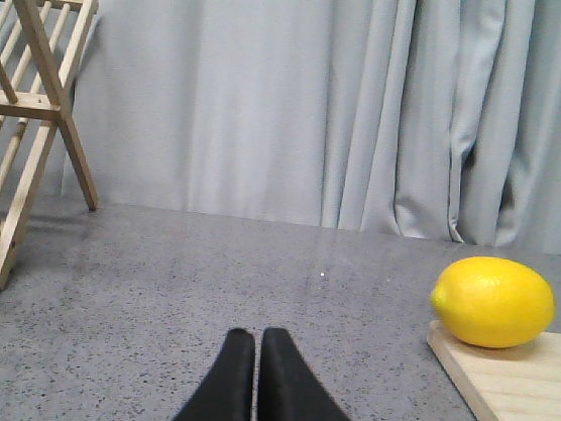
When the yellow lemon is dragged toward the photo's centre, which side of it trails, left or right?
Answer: right
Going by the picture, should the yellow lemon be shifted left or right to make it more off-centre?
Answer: right
